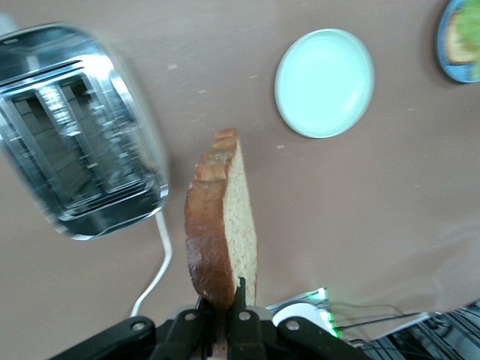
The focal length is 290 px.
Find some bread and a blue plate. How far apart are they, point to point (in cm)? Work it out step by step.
Bread: pixel (219, 219), depth ≈ 12.4 cm
Blue plate: pixel (324, 79), depth ≈ 56.6 cm
Offset across the image ≈ 27.7 cm
Depth offset = 56.6 - 12.4 = 44.2 cm
Total distance = sqrt(offset across the image^2 + depth offset^2) = sqrt(27.7^2 + 44.2^2) = 52.2 cm
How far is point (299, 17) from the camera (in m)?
0.526
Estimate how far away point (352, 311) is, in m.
0.793
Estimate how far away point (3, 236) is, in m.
0.523
